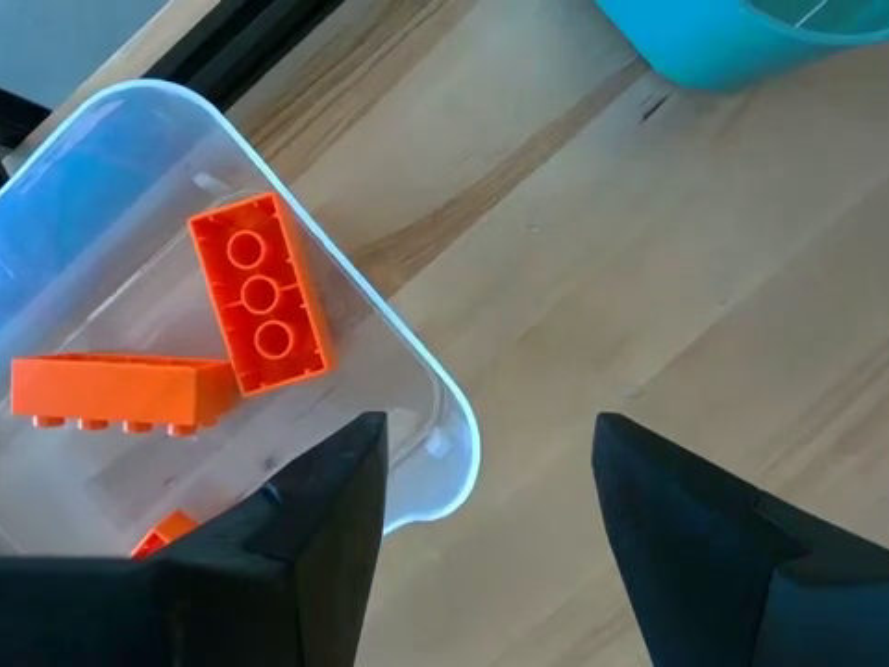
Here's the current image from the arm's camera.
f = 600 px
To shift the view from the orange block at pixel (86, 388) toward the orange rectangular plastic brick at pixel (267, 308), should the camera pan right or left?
right

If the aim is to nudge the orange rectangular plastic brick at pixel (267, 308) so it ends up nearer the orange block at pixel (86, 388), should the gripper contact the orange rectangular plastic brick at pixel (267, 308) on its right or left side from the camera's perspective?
right

